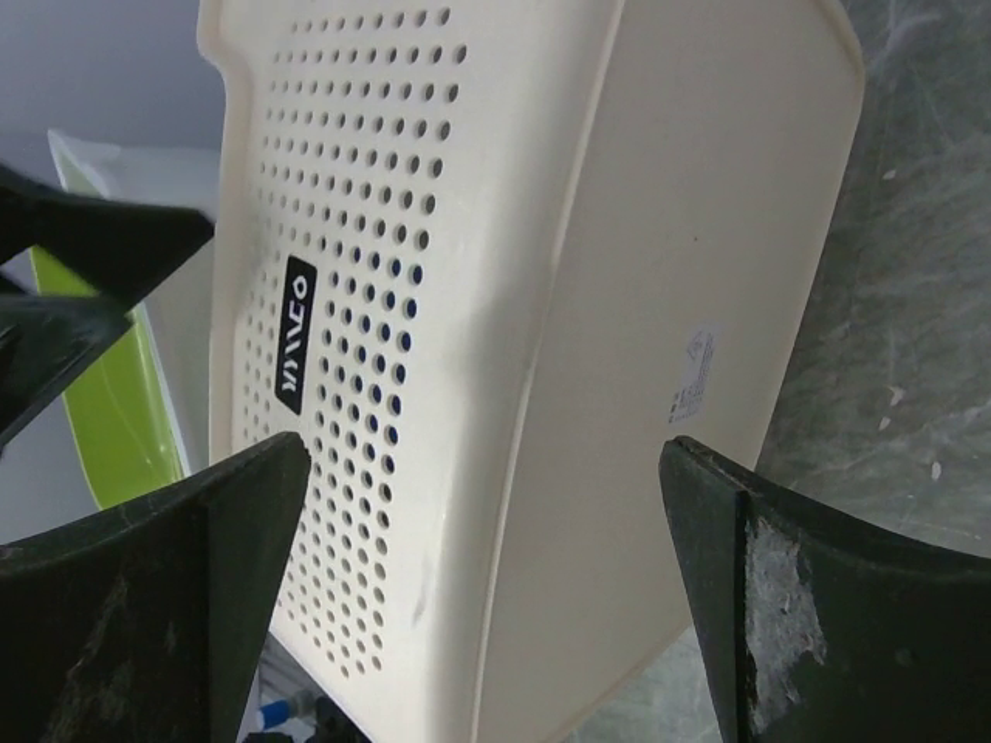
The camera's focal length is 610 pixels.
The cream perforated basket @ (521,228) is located 54 millimeters from the end effector's fingertips.
